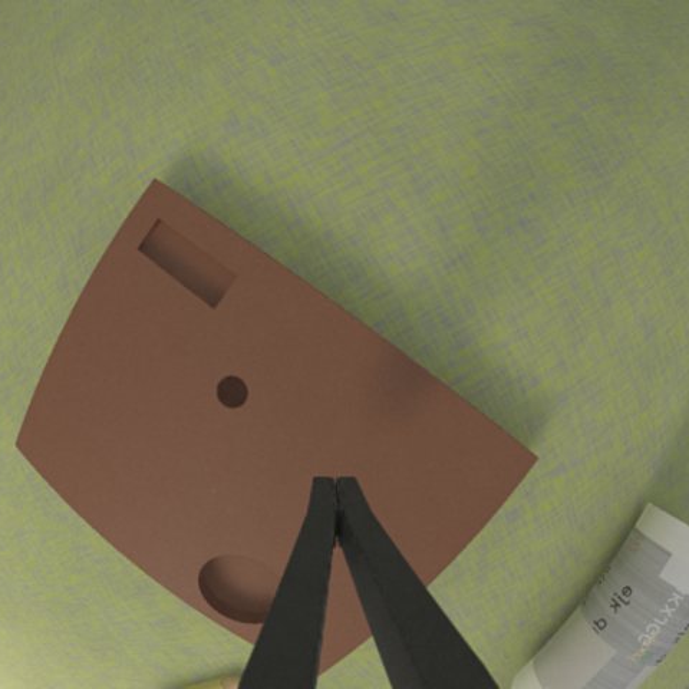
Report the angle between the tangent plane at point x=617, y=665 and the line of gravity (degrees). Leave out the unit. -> 50
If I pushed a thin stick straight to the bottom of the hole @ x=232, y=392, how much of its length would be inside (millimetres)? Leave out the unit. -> 8
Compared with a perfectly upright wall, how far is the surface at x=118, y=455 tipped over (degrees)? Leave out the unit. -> 90
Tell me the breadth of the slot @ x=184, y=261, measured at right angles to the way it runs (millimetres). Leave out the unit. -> 17
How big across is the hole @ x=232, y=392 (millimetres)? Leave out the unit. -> 14
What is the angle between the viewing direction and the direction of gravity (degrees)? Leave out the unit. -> 1
